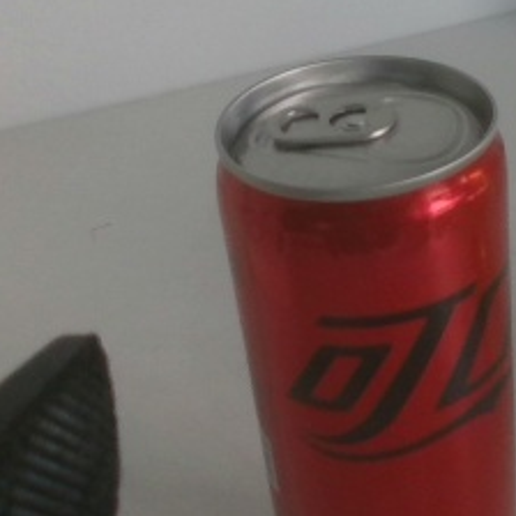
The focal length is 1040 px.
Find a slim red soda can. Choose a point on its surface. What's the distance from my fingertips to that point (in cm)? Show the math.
Where the fingertips would meet: pixel (438, 399), depth ~ 11.9 cm
Slim red soda can: pixel (360, 139), depth ~ 19.3 cm
Forward = object depth - fingertip depth = 19.3 - 11.9 = 7.4 cm
Right of the fingertips ~ -1.2 cm
Down from the fingertips ~ -2.9 cm
Straight-line distance = sqrt(forward**2 + right**2 + down**2) = sqrt(7.4**2 + (-1.2)**2 + (-2.9)**2) = 8.0 cm
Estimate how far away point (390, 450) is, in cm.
20.7
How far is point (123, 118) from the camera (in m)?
0.545
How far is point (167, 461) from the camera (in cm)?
33.0
